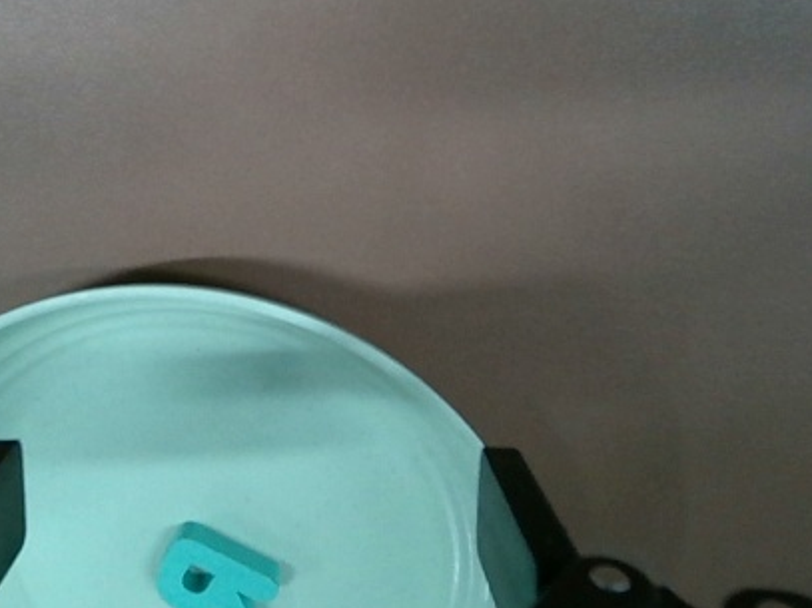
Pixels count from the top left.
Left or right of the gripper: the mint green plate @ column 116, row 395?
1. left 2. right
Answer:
1.
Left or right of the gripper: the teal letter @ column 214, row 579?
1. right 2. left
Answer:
2.
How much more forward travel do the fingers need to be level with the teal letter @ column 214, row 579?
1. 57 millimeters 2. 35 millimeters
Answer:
1.
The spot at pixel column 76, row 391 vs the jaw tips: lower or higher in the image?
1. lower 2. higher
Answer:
2.
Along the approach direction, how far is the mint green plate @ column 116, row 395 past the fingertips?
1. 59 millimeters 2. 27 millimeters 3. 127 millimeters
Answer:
1.
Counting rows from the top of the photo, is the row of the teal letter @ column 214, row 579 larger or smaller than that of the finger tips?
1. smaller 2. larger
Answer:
2.
